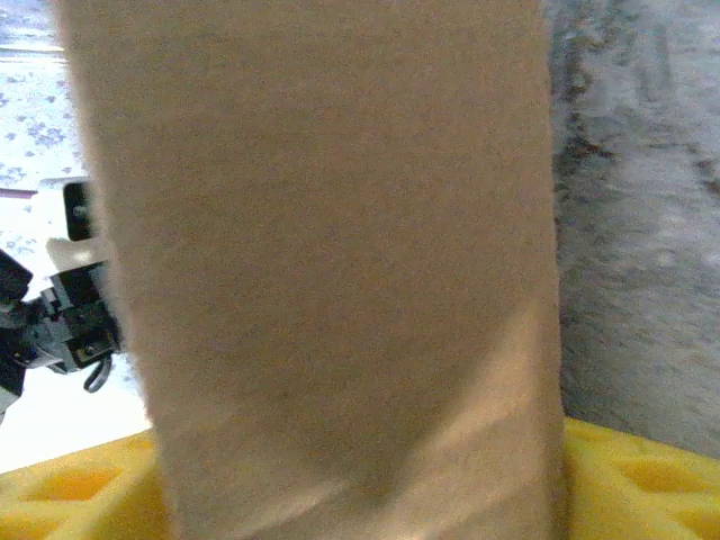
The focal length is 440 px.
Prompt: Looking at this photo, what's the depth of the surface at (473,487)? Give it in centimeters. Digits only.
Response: 7

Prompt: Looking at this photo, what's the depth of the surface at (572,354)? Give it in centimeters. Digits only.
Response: 11

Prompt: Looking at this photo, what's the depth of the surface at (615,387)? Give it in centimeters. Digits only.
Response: 10

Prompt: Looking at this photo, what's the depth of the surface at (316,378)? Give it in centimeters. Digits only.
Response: 6

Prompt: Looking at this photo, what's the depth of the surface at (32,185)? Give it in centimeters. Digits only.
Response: 71

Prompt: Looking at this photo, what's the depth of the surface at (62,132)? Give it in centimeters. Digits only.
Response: 73

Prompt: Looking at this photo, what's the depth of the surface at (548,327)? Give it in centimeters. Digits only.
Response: 7

